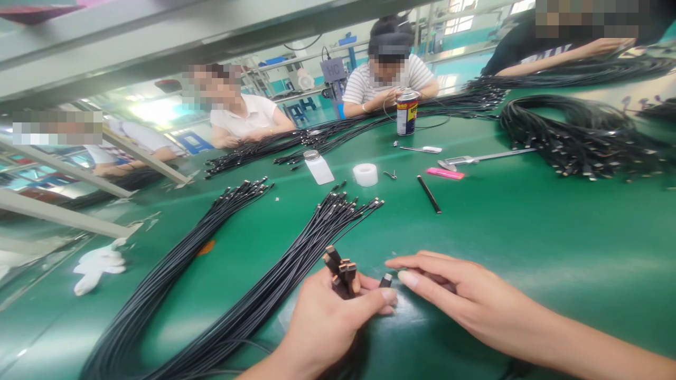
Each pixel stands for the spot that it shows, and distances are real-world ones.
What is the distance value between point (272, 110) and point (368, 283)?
1223 millimetres

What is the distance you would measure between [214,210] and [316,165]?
1.116ft

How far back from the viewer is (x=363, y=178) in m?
0.440

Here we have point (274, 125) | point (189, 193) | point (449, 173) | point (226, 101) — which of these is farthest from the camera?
point (274, 125)

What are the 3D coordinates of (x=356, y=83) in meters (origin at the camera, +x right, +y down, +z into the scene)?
(0.087, -0.808, 0.937)

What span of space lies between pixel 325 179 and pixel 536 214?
45.6cm

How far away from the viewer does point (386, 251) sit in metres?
0.303

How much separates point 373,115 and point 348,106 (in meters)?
0.167

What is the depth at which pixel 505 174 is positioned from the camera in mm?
396

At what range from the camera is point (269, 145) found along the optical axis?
0.868m

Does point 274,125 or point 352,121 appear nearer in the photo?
point 352,121

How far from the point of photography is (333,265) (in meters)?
0.182

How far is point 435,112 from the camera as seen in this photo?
0.781m

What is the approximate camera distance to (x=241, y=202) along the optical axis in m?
0.509

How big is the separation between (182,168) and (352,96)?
113.1cm

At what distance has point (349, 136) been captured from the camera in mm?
759

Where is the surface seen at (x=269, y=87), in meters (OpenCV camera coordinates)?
(-1.251, -2.434, 2.952)

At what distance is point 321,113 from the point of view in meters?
5.115

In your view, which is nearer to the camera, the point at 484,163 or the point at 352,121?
the point at 484,163

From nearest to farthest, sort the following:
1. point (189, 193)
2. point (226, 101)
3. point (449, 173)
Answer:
point (449, 173) < point (189, 193) < point (226, 101)

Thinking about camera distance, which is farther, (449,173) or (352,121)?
(352,121)

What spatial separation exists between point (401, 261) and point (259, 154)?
0.833 metres

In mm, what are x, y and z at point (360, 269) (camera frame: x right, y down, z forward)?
(35, 178, 289)
